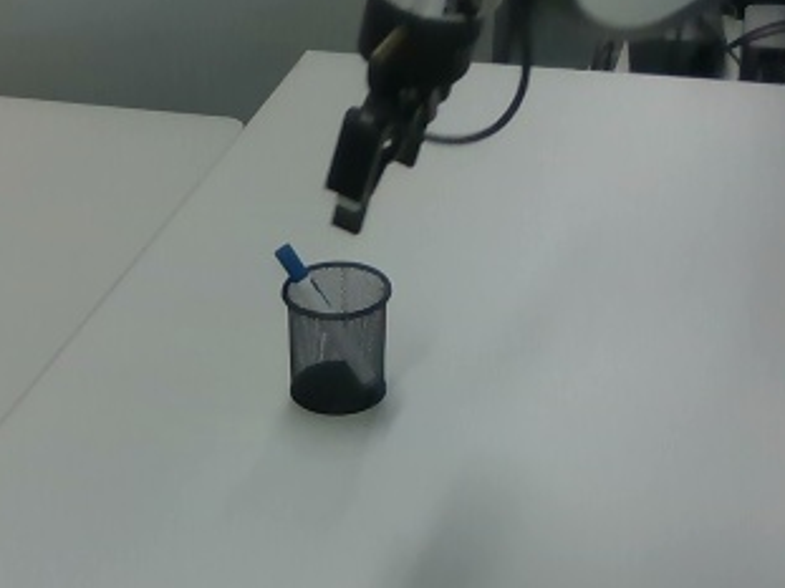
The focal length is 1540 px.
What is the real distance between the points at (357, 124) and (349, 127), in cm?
0.5
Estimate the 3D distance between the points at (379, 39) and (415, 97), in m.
0.06
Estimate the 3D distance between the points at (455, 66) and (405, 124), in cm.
5.3
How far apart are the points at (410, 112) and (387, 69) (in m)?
0.04
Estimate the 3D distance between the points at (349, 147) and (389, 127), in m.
0.04
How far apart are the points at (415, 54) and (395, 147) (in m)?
0.07
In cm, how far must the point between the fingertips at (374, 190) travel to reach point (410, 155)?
4.4
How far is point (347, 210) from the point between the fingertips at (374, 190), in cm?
6.1
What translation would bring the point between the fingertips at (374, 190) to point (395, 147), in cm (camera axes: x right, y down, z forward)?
0.5, -1.4, -7.8
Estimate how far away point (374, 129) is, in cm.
96.0
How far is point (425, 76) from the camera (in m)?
0.96
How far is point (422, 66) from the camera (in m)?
0.95
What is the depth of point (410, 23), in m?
0.95
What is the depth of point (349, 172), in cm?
100.7
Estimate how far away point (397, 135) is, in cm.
100.0
